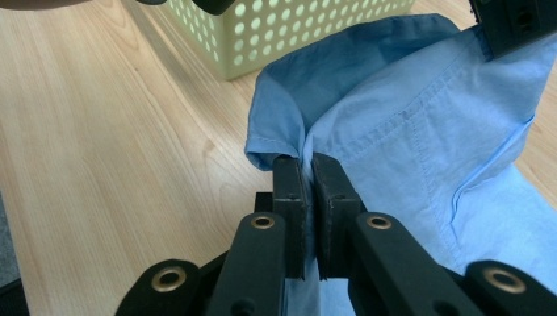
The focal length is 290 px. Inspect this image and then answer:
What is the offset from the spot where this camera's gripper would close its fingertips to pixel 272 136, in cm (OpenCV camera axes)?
(-1.1, -1.7, 0.3)

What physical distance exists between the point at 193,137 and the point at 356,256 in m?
0.184

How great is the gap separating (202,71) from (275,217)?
0.227 metres

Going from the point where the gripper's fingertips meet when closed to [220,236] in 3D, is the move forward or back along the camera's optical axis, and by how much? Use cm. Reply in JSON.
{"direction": "forward", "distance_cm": 7.7}

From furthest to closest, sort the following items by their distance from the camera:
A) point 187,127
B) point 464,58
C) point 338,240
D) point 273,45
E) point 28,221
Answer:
point 273,45 > point 187,127 > point 28,221 > point 464,58 > point 338,240

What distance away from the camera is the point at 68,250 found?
17.5cm

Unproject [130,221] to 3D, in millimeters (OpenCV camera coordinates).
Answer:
(-97, 42, 188)

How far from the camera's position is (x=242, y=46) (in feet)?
0.781

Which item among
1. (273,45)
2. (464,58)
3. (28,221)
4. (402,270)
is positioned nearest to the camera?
(402,270)

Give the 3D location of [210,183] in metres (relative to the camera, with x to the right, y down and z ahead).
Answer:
(-0.049, 0.018, 0.209)

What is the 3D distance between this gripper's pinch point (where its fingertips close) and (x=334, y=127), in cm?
3.1

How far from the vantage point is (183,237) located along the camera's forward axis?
18.6cm

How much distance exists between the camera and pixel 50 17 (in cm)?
28.5

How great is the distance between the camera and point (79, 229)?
0.182 m

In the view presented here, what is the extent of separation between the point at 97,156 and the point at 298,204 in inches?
7.59

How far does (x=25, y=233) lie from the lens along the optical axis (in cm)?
17.7

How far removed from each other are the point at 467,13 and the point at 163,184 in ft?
1.406

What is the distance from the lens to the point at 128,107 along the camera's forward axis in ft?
0.777

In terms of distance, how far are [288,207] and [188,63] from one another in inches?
9.28

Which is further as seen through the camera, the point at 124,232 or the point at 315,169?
the point at 124,232

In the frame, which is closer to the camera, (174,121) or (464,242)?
(464,242)

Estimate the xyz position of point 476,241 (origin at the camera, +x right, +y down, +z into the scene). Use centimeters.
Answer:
(13.8, 5.7, 19.6)

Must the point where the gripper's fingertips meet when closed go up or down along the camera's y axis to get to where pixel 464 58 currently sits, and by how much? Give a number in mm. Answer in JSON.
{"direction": "up", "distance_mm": 54}

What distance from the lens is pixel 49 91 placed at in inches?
9.33

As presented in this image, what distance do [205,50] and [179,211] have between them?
0.151 metres

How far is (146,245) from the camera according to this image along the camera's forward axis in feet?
0.595

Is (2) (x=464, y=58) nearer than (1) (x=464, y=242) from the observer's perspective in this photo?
Yes
